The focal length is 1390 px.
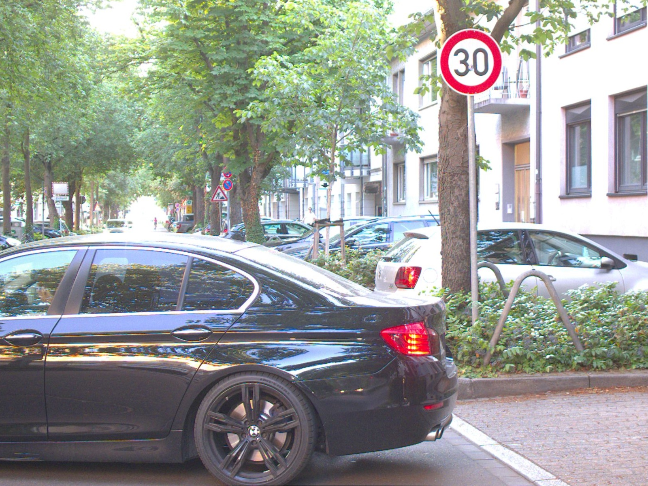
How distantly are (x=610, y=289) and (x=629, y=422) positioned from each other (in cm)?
397

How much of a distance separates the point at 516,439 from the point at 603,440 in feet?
1.98

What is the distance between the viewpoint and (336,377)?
7590 mm

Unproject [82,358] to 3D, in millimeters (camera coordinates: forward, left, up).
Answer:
(7792, 1359, -644)

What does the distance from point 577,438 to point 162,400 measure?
3495 millimetres

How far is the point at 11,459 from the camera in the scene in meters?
7.88

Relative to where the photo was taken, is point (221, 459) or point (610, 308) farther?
point (610, 308)

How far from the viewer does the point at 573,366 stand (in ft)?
40.0

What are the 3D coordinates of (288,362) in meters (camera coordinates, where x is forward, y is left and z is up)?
(7.58, 0.19, -0.65)

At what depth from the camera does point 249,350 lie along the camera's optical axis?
7.68 meters

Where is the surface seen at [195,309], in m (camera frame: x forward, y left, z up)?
(9.42, 0.87, -0.45)

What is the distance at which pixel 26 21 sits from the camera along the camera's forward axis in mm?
33546

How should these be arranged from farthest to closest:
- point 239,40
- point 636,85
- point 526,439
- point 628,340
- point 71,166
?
1. point 71,166
2. point 239,40
3. point 636,85
4. point 628,340
5. point 526,439

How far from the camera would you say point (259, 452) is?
301 inches

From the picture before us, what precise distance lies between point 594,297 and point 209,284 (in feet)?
22.3

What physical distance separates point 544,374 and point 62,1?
2646cm

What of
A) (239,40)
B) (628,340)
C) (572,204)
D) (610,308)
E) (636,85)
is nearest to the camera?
(628,340)

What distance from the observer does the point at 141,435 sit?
7751 millimetres

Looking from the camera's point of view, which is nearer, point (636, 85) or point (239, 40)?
point (636, 85)

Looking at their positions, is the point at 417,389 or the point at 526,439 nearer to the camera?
the point at 417,389

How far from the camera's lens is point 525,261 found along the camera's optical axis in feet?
50.7

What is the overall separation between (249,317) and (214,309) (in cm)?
162

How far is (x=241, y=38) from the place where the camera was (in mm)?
37879
